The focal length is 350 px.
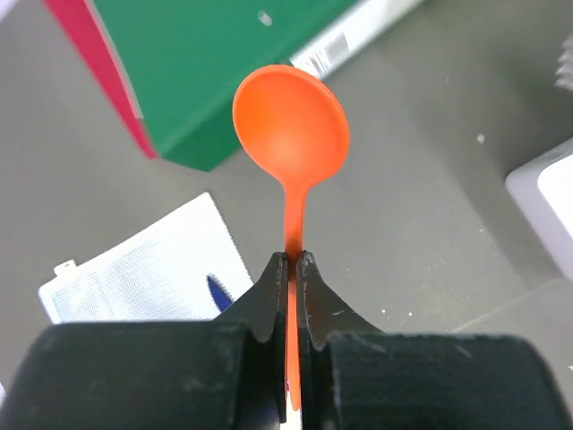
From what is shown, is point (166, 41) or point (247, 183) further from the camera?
point (247, 183)

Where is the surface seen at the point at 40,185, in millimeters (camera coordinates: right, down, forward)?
(-281, -33, 388)

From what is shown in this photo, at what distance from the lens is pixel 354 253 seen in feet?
0.969

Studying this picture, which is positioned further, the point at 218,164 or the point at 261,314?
the point at 218,164

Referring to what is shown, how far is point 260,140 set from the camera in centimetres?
12.2

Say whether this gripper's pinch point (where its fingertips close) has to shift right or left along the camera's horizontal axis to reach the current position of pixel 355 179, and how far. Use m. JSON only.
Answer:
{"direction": "right", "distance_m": 0.053}

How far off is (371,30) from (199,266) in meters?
0.250

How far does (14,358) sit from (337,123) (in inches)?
20.12

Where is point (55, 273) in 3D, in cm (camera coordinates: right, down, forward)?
(-26.5, 6.5, 38.9)

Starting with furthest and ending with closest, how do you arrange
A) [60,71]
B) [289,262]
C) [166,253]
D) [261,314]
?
[60,71] > [166,253] > [289,262] > [261,314]

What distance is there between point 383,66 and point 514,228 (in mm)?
160

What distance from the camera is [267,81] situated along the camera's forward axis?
109mm

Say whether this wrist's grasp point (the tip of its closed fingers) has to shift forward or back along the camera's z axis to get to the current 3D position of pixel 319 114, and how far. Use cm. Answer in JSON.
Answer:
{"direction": "back", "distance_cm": 3.9}

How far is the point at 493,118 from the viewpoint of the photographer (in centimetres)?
25.9

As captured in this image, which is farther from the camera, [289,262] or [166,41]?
[166,41]

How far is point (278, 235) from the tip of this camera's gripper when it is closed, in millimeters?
163

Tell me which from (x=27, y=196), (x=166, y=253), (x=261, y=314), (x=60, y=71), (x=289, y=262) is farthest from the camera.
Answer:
(x=27, y=196)

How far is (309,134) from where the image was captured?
4.53 inches

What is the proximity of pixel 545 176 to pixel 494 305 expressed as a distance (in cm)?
11.6

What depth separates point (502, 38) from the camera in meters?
0.253

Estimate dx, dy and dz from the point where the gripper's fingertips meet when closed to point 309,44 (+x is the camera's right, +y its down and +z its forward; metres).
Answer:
(0.011, -0.132, 0.080)

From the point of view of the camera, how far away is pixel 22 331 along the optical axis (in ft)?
1.356

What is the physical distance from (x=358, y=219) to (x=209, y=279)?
0.152 metres

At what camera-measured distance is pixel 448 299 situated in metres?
0.278

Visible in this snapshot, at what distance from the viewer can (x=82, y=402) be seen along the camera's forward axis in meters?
0.030

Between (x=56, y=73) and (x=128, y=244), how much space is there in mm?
200

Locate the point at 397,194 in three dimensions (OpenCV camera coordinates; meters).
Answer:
(0.086, -0.017, 0.282)
